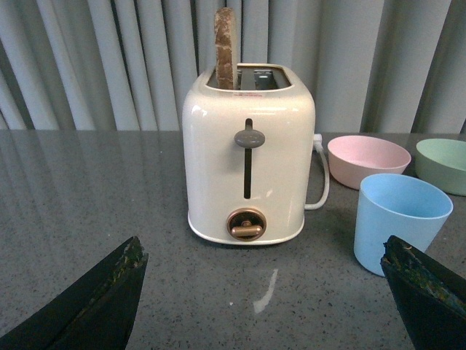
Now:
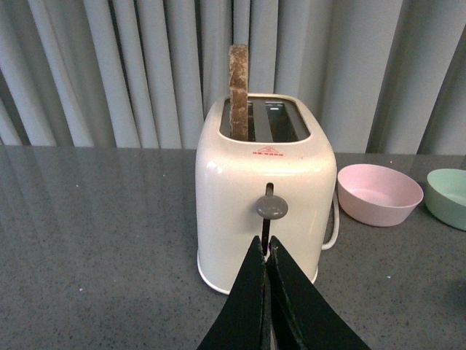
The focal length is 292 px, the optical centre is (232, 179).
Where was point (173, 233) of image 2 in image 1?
[167, 197]
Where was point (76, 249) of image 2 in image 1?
[74, 211]
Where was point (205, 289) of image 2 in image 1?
[195, 242]
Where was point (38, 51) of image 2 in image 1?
[42, 35]
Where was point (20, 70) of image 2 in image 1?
[24, 54]
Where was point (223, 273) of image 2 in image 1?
[210, 218]
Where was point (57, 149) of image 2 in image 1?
[59, 132]
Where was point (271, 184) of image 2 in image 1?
[250, 120]
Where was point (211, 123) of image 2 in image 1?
[199, 80]
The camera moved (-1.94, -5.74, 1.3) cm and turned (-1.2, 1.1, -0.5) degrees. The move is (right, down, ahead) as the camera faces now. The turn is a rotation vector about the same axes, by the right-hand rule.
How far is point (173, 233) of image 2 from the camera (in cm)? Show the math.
Same point in image 1: (167, 197)
Lens distortion: small
With the camera's turn undone = (167, 197) rotated by (1.2, -1.1, 0.5) degrees = (161, 190)
Shift in y = 190 - 233 = -43 px
Pixels from centre = 190 - 179 = 11 px
Depth = (focal length * move down - pixels from centre * move ahead) / shift = (292 * (-5.74) - 11 * 1.3) / (-43) = (-1676.08 - 14.3) / (-43) = -1690.38 / (-43) = 39.3 cm
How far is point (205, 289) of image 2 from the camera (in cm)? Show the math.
Same point in image 1: (195, 242)
Lens distortion: small
With the camera's turn undone = (195, 242) rotated by (1.2, -1.1, 0.5) degrees = (189, 235)
Shift in y = 235 - 289 = -54 px
Pixels from centre = 235 - 179 = 56 px
Depth = (focal length * move down - pixels from centre * move ahead) / shift = (292 * (-5.74) - 56 * 1.3) / (-54) = (-1676.08 - 72.8) / (-54) = -1748.88 / (-54) = 32.4 cm
